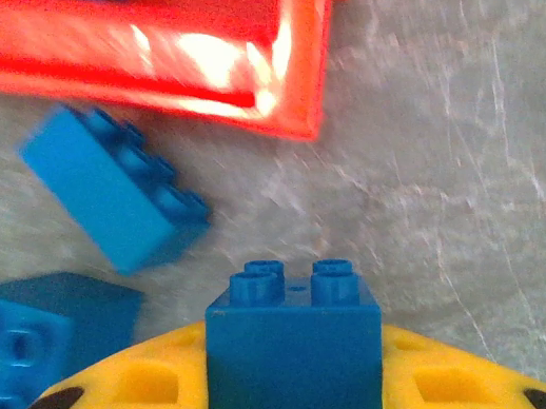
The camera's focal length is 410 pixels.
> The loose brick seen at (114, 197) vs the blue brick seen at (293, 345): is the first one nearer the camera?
no
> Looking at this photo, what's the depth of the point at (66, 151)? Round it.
12 centimeters
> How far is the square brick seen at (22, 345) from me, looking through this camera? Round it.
11 centimeters
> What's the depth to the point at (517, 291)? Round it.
12 centimeters
